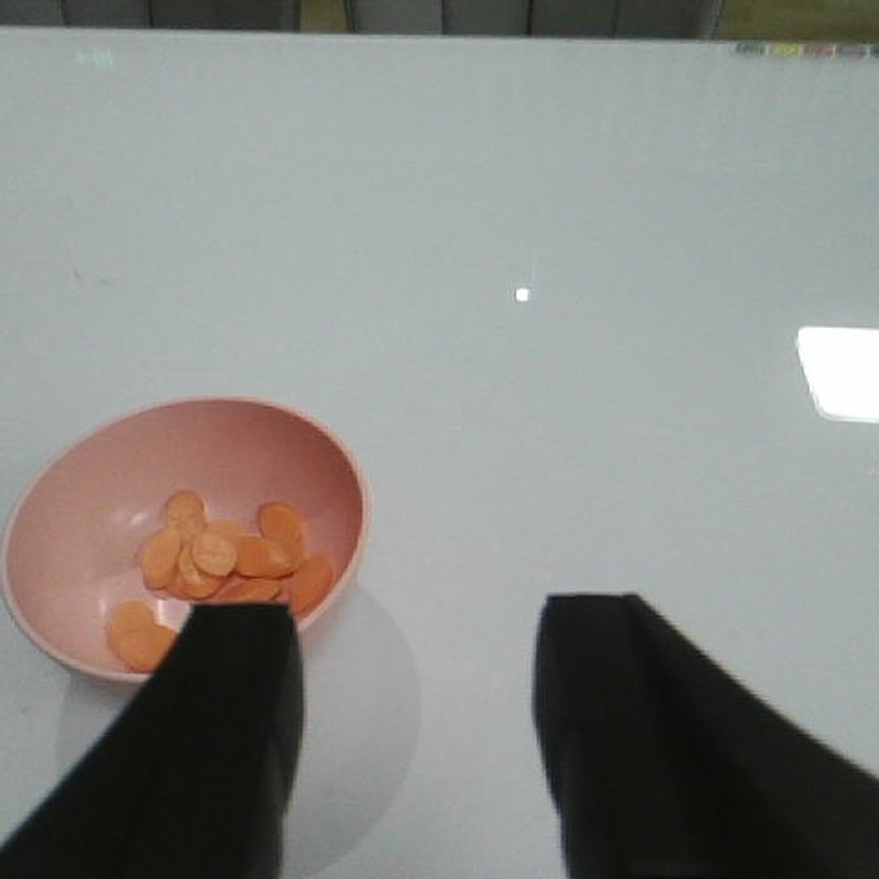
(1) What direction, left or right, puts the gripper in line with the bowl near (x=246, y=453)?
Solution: left
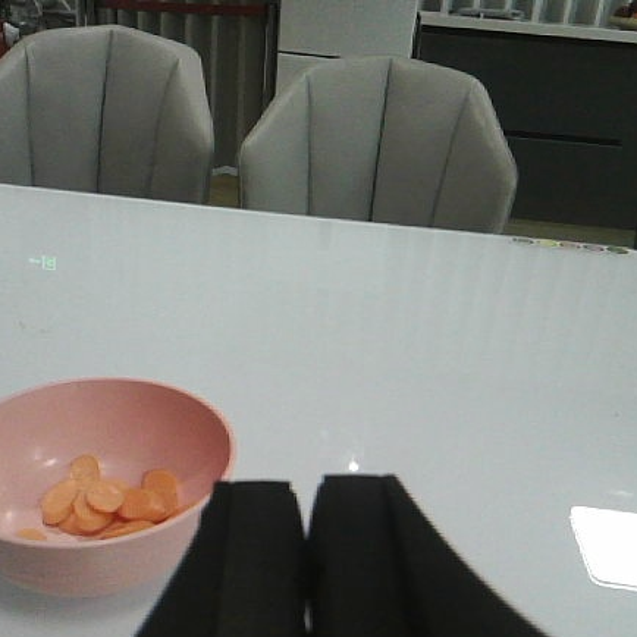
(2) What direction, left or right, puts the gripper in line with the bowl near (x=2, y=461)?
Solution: left
